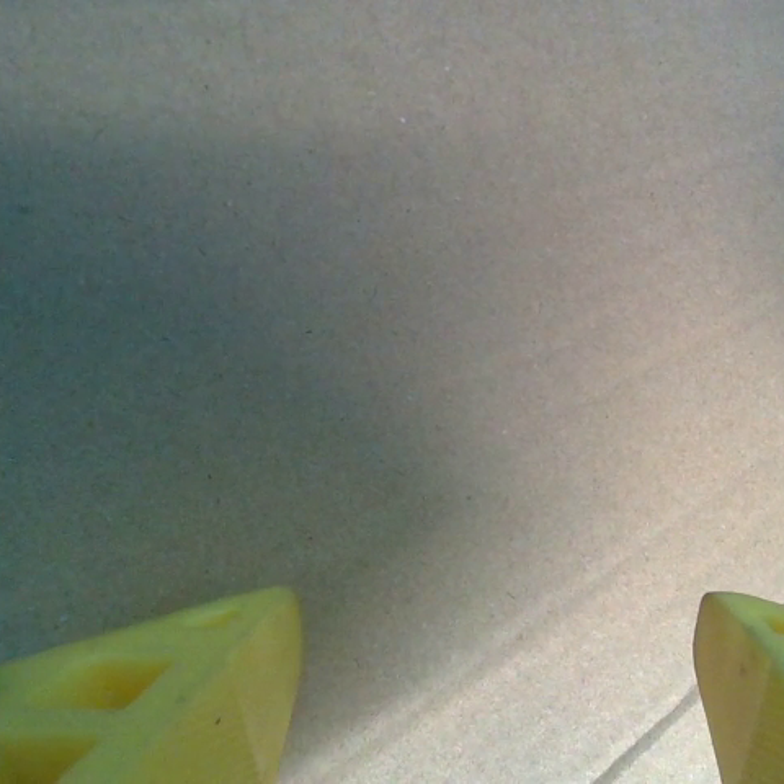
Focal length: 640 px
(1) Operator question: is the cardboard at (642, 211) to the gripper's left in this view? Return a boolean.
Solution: false
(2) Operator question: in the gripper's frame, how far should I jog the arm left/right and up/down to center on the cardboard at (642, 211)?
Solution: You'd move 4.6 centimetres right and 3.2 centimetres up.
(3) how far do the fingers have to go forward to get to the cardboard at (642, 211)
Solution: Roughly 14.1 centimetres ahead of the tips.
